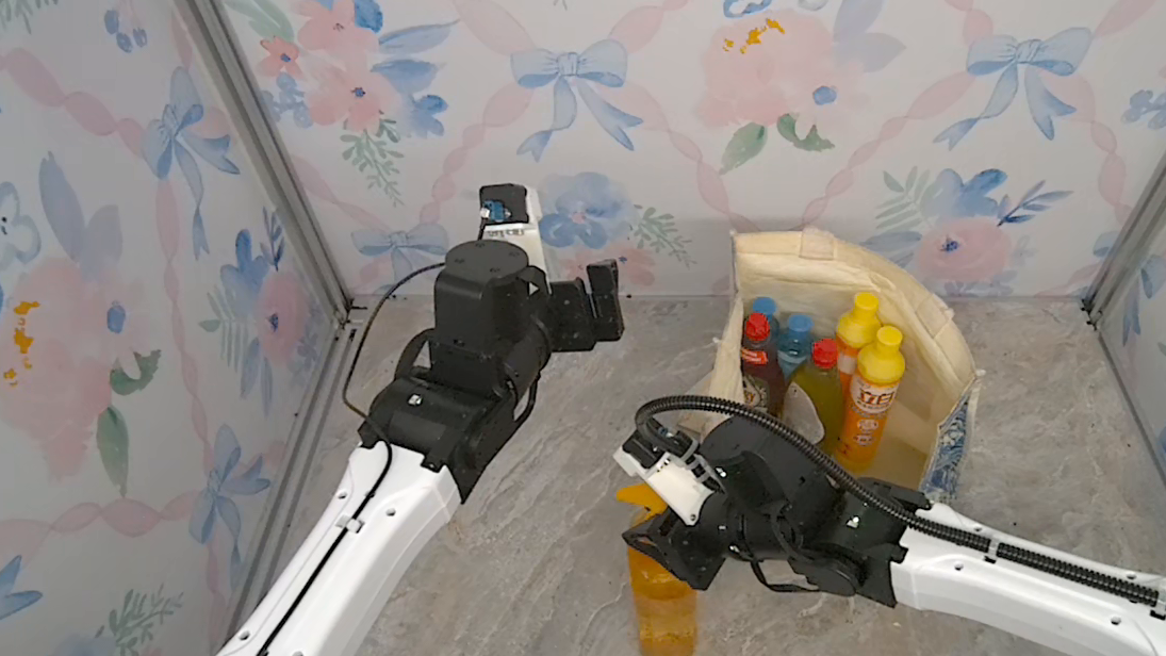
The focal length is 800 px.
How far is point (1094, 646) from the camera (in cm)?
47.9
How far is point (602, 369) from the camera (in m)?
1.156
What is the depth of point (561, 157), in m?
1.076
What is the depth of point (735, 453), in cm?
58.8
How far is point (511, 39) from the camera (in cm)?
95.5
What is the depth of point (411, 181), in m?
1.110
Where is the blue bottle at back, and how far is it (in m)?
(792, 343), 1.007 m
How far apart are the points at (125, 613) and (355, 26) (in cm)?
68.5
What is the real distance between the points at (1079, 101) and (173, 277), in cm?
110.5
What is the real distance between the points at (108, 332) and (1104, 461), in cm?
116.2
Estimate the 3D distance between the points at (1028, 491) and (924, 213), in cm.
41.9
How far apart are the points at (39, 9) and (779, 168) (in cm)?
80.3
